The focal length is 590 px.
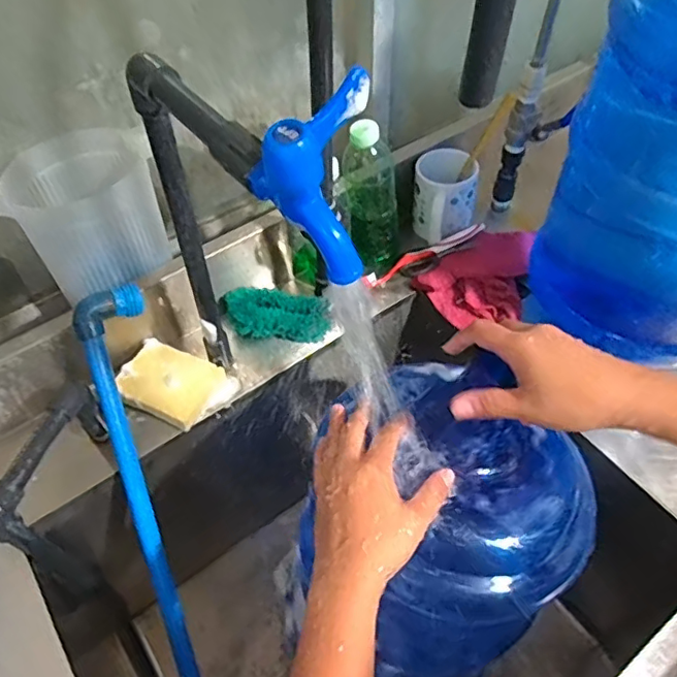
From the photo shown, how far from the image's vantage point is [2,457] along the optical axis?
64.3cm

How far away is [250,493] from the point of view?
92.0 centimetres

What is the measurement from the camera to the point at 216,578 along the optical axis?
871 mm

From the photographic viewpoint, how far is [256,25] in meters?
0.667

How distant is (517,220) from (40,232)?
0.597 meters

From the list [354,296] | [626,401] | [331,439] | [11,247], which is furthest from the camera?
[11,247]

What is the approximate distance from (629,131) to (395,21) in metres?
0.364

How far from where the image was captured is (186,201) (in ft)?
1.612

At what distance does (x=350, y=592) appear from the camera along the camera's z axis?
1.286ft

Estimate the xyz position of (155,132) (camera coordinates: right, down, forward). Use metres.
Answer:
(-0.139, -0.156, 0.441)

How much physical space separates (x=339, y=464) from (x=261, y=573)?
1.662ft

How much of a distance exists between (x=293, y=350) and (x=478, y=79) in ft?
1.419

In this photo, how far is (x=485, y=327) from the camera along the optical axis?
1.460 feet

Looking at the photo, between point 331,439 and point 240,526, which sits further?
point 240,526

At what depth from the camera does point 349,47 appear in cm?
76.5

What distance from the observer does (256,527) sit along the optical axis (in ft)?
3.001

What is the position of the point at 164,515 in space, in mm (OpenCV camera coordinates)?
(-255, 259, 858)

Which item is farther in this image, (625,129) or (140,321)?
(140,321)

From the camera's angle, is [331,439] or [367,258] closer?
[331,439]

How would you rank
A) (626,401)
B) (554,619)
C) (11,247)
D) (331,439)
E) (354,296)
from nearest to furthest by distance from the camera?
1. (354,296)
2. (626,401)
3. (331,439)
4. (11,247)
5. (554,619)

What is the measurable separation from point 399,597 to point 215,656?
19.34 inches

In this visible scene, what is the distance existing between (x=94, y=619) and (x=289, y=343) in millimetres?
442

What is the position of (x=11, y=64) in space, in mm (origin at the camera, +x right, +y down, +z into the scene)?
(-311, -261, 554)
